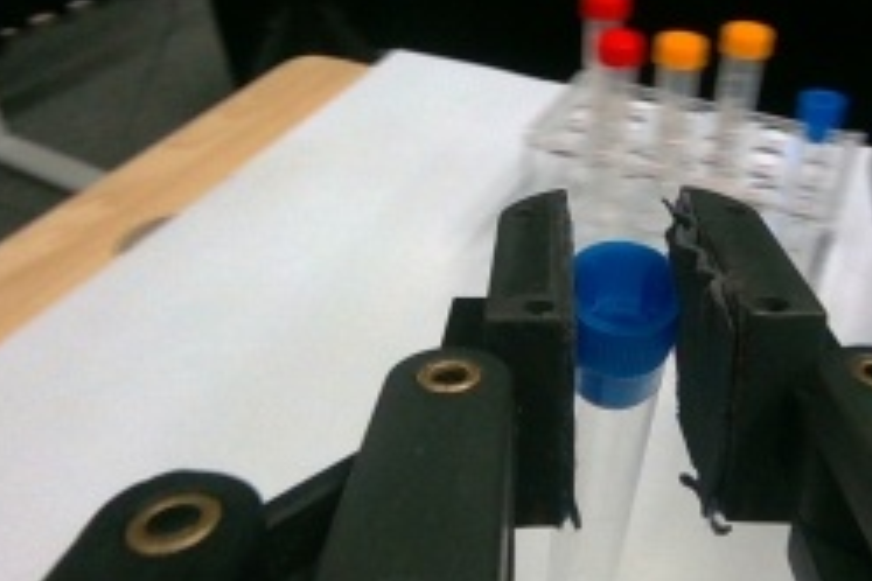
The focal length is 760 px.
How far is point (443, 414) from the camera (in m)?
0.064
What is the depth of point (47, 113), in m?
1.746
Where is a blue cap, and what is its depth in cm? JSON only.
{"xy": [625, 274], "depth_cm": 9.8}
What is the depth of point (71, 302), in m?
0.385
